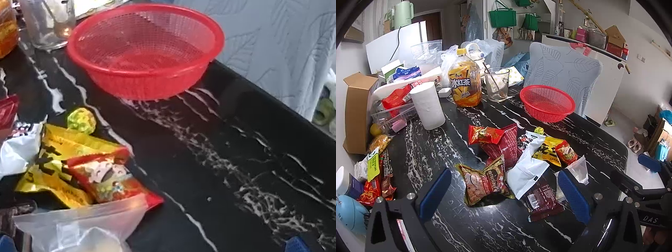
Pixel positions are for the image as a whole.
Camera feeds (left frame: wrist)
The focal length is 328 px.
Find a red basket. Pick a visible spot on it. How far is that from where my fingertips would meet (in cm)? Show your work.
Where the fingertips would meet: at (153, 228), depth ≈ 12.9 cm
Red basket: at (147, 49), depth ≈ 43.9 cm
Forward = object depth - fingertip depth = 43.9 - 12.9 = 31.0 cm
Right of the fingertips ≈ -0.6 cm
Down from the fingertips ≈ -15.9 cm
Straight-line distance = √(forward² + right² + down²) = √(31.0² + (-0.6)² + (-15.9)²) = 34.8 cm
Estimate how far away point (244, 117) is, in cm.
34.0
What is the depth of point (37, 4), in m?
0.40
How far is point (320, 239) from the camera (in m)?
0.23
